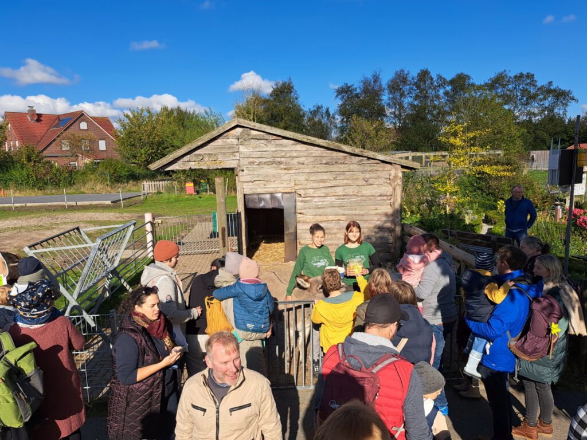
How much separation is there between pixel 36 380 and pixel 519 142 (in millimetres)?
34471

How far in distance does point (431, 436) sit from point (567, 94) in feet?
268

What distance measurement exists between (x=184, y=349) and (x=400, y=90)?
194ft

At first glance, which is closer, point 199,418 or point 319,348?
point 199,418

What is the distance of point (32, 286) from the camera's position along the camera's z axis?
3.01 m

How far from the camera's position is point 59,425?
3113 millimetres

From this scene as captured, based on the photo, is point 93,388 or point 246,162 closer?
point 93,388

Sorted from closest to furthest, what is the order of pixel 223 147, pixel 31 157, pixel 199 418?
1. pixel 199 418
2. pixel 223 147
3. pixel 31 157

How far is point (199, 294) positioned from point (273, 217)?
506 inches

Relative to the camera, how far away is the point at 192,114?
56188 mm

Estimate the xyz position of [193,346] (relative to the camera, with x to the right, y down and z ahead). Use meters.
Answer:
(-1.09, 1.38, 4.30)

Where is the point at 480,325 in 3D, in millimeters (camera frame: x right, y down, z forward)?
(1647, 931, 3471)

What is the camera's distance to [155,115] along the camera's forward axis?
40281 mm

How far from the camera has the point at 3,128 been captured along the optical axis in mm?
35062

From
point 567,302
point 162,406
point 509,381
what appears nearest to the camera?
point 162,406

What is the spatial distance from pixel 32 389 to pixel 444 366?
15.6 ft

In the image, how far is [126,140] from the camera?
124ft

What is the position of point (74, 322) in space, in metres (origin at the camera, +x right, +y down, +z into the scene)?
(-3.45, 1.62, 6.22)

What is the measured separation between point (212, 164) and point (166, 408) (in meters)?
7.09

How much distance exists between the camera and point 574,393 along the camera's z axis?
184 inches

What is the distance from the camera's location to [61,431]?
312 cm

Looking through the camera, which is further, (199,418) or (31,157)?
(31,157)

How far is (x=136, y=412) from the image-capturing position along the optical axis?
10.3 ft
